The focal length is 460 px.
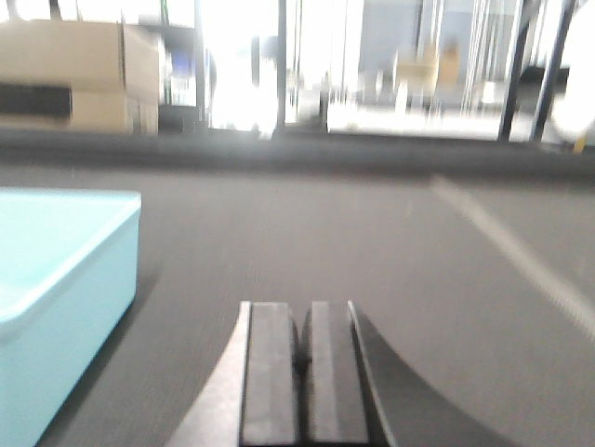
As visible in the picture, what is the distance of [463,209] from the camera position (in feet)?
2.619

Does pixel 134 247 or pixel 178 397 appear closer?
pixel 178 397

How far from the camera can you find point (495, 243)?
65.5 cm

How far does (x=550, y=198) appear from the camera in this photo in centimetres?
88.2

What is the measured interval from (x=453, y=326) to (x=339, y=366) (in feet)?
1.275

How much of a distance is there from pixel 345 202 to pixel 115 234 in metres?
0.487

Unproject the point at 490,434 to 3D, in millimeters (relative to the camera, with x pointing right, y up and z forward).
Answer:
(29, -34, 69)

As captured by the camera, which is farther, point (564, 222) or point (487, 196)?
point (487, 196)

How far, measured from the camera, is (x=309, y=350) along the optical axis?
3.75 inches

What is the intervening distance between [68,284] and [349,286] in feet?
0.968

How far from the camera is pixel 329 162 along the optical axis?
0.953 m

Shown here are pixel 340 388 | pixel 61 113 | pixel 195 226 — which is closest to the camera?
pixel 340 388

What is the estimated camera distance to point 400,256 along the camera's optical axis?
595 millimetres

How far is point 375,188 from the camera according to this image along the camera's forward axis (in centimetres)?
90.5

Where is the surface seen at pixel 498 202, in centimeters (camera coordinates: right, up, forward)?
(37.0, 1.2, 84.3)

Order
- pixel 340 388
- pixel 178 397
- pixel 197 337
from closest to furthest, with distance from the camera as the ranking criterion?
pixel 340 388 → pixel 178 397 → pixel 197 337

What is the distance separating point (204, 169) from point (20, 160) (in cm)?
38.3

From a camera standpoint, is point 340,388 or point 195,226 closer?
point 340,388

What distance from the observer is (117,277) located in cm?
40.8

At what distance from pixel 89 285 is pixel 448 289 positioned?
1.208 feet

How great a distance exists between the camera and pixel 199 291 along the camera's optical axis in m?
0.488

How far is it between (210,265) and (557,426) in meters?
0.371

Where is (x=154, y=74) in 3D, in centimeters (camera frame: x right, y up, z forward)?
(-34.3, 32.5, 112.3)
